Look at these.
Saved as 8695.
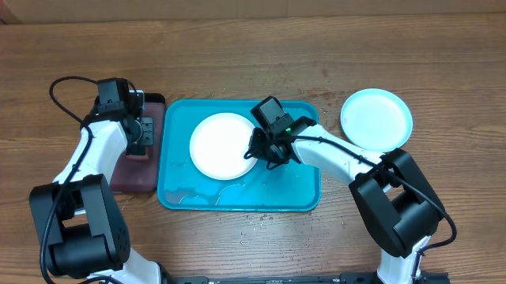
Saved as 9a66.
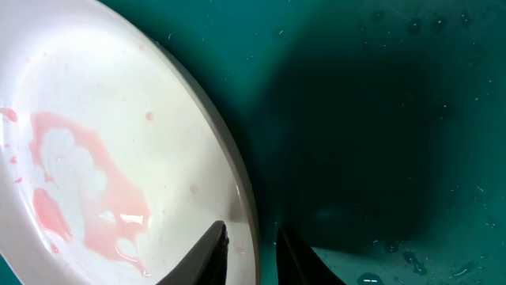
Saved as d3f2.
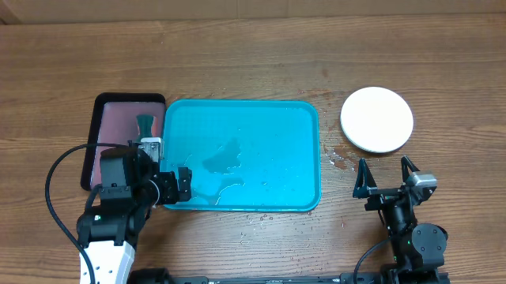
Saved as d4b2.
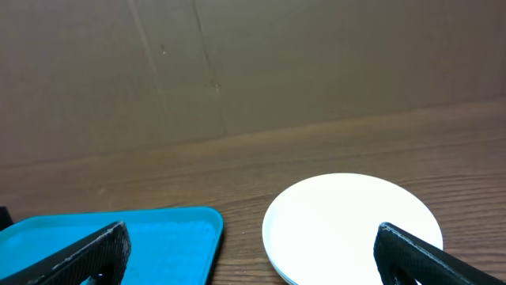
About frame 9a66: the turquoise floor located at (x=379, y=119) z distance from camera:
3.0 inches
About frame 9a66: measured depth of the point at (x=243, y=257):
4.1 inches
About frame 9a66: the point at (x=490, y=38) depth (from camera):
2.5 inches
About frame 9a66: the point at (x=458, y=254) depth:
3.0 inches
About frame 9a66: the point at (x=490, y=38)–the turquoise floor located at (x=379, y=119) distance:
1.2 inches
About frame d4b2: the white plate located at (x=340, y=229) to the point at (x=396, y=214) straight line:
2.7 inches
